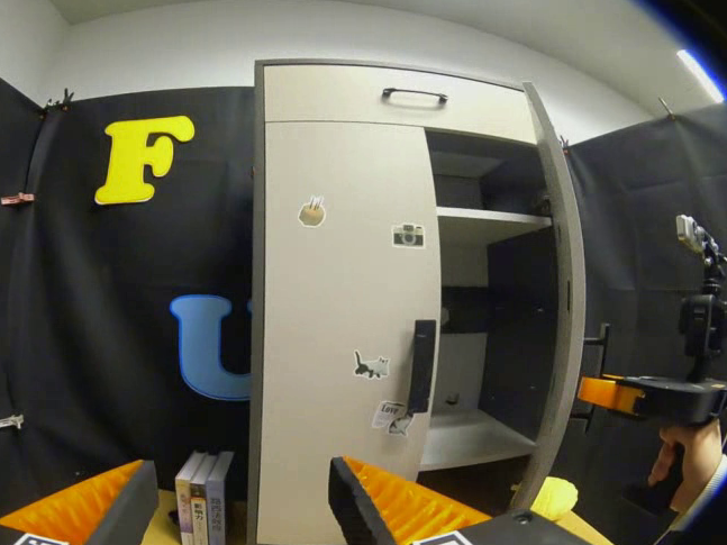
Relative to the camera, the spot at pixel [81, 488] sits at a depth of 0.077 metres.
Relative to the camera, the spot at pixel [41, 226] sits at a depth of 0.663 metres.
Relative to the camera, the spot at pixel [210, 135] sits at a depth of 0.899 metres.
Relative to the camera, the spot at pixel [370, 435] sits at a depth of 0.503 metres.
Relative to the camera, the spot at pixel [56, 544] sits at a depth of 0.040 metres.
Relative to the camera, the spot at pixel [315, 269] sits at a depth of 0.502 metres.
